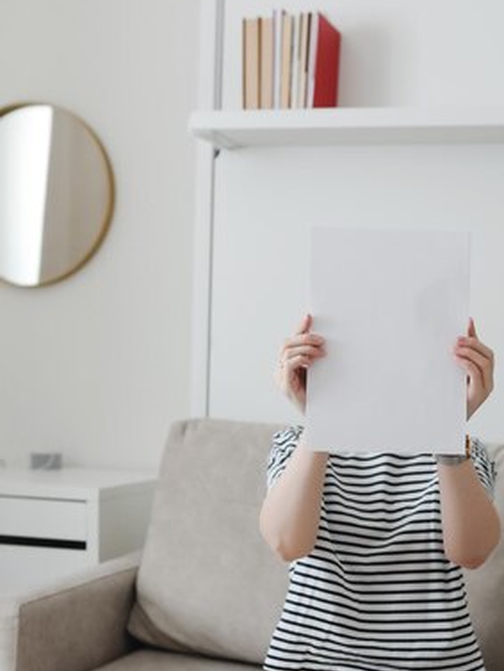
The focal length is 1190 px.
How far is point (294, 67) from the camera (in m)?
2.549
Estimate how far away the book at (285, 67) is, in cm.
255.3
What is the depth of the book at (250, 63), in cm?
258.0
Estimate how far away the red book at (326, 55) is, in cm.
253.7
